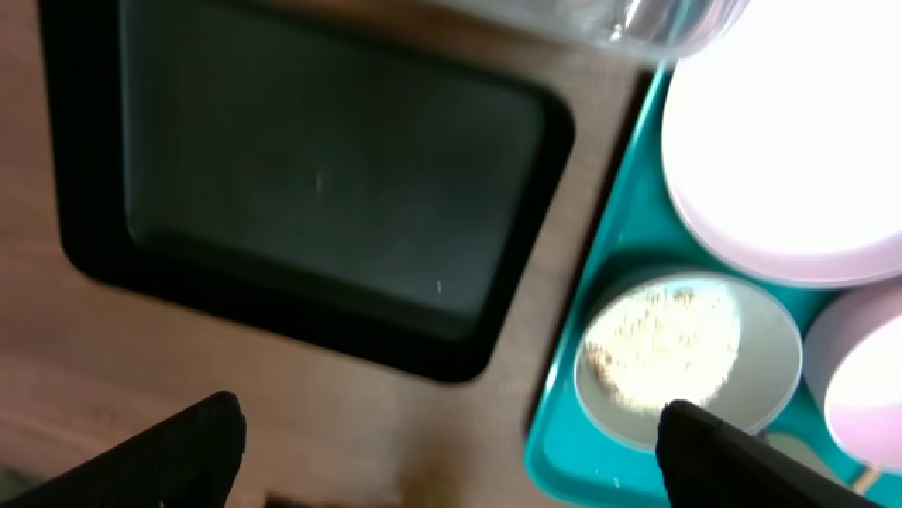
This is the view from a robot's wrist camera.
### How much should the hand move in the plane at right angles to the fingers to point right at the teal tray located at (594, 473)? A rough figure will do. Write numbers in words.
right: one hundred eleven millimetres, down: two hundred thirty-six millimetres

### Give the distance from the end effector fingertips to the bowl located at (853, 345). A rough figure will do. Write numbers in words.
two hundred fifty-seven millimetres

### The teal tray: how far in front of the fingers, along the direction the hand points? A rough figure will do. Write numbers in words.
one hundred seventy-three millimetres

